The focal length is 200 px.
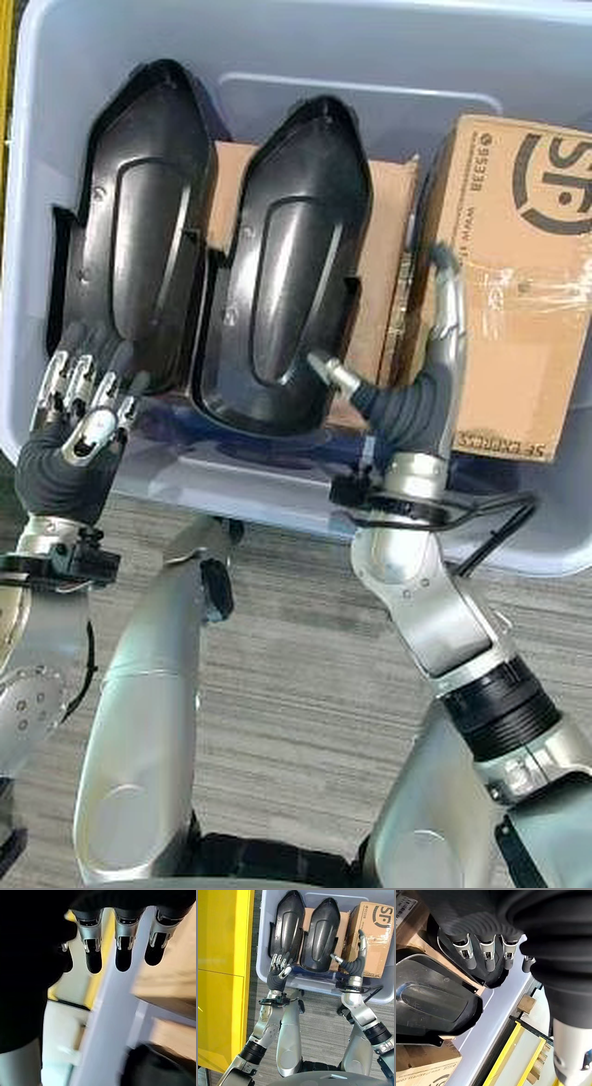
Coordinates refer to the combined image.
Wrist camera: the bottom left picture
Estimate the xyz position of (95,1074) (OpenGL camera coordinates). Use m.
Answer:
(-0.004, -0.159, -0.366)

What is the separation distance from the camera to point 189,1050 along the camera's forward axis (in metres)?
0.167

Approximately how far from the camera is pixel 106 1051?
364mm

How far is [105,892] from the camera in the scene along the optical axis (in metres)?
0.070

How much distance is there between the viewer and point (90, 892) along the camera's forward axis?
69 millimetres

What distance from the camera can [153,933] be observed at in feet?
0.406

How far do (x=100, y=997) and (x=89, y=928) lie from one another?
226 millimetres

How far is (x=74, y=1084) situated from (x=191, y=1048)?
0.866 ft

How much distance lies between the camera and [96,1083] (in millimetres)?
368

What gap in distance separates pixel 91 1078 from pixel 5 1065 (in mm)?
328

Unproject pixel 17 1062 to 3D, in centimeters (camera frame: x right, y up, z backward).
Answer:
(-2.8, -2.6, -7.2)

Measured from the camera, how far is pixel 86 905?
79mm

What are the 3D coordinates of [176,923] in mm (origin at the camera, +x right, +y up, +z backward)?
(42, 34, -108)

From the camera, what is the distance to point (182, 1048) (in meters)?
0.171

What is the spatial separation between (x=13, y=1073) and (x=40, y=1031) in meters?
0.018

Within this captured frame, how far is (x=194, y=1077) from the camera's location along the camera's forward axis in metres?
0.139
